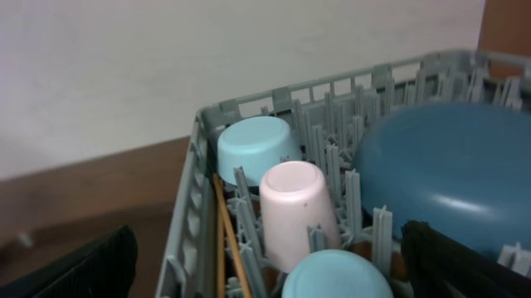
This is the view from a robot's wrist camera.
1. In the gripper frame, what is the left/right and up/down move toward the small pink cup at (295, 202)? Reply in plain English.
In gripper coordinates, pointing the fingers straight at the small pink cup at (295, 202) calls for a shift of 2.5cm to the right and 5.5cm down.
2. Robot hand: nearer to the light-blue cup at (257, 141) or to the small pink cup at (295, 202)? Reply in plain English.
From the fingertips, the nearer of the light-blue cup at (257, 141) and the small pink cup at (295, 202) is the small pink cup.
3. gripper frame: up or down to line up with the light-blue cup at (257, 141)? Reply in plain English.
To aim directly at the light-blue cup at (257, 141), the end effector must shift, in its own frame, down.
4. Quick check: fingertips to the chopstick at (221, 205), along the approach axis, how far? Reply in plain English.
In the pointing direction, the distance still to close between the jaws and the chopstick at (221, 205) is 20.6cm.
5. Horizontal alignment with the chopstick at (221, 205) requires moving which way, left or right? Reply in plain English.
From the hand's current position, the chopstick at (221, 205) is to the left.
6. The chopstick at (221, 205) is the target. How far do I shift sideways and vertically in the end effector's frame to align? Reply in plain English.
To line the gripper up with the chopstick at (221, 205) in its own frame, it should move 5.3cm to the left and 13.6cm down.
